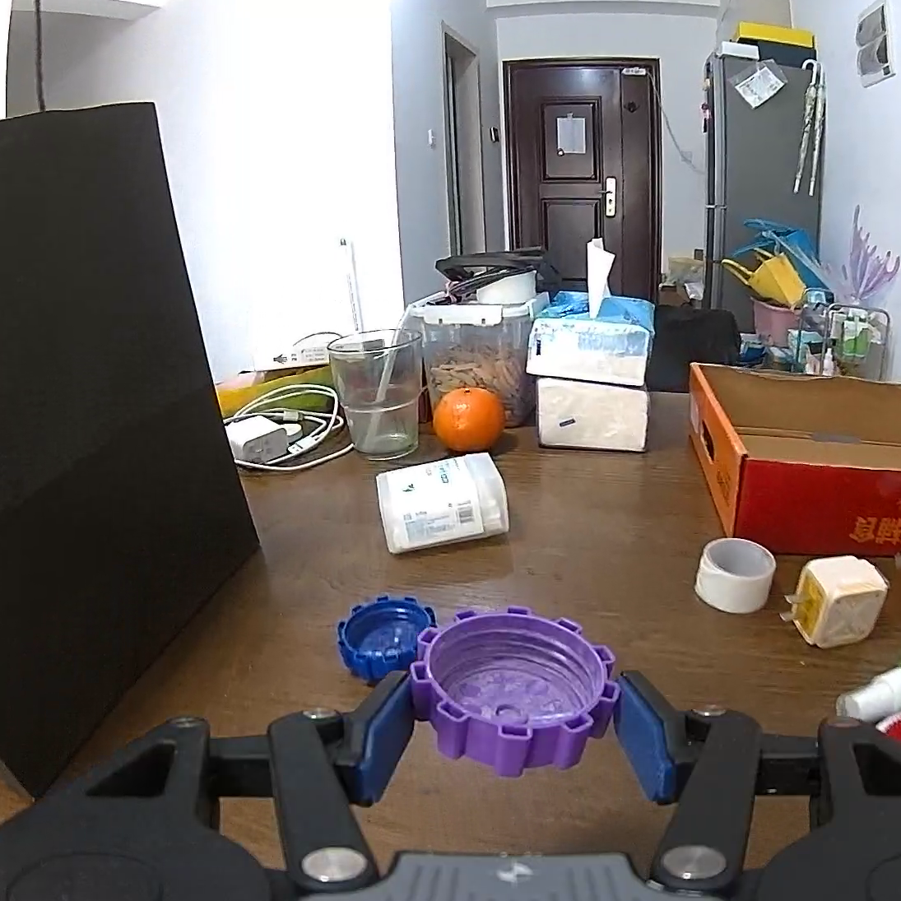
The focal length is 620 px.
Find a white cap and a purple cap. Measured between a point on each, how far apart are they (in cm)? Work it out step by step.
White cap: at (892, 692), depth ≈ 24.8 cm
Purple cap: at (513, 689), depth ≈ 15.5 cm
Offset across the image ≈ 18.4 cm
Depth offset = 24.8 − 15.5 = 9.3 cm
Straight-line distance = √(offset across the image² + depth offset²) = √(18.4² + 9.3²) = 20.6 cm
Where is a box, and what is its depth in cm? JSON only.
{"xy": [815, 466], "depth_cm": 35.6}
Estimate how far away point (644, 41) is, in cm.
339.6
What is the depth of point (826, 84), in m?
2.06
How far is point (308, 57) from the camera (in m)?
2.08
